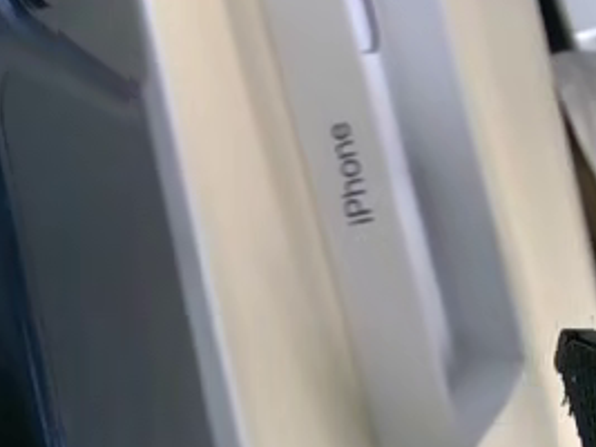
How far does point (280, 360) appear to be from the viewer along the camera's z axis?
22.2 cm

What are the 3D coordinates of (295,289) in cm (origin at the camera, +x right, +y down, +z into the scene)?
(-0.1, 1.8, 23.7)

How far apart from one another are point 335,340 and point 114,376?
15.3 cm

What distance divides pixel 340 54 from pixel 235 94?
43 millimetres

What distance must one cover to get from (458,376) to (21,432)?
0.25 metres

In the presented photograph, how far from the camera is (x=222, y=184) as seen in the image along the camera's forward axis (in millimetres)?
210

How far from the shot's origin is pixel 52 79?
11.0 centimetres

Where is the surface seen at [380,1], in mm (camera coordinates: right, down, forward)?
(29, -79, 324)

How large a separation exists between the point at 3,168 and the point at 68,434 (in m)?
0.03

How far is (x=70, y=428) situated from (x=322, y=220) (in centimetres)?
17.2

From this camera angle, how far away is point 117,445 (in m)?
0.10

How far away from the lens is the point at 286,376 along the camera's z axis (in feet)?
0.74

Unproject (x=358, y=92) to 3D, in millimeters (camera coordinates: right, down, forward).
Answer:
(16, -37, 253)

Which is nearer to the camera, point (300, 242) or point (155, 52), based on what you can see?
point (155, 52)

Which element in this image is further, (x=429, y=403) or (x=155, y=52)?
(x=429, y=403)

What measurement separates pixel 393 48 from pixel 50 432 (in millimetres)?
262

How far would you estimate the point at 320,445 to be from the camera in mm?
235

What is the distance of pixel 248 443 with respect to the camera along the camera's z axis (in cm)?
19.5

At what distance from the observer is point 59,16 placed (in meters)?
0.12

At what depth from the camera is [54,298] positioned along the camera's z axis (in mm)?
92
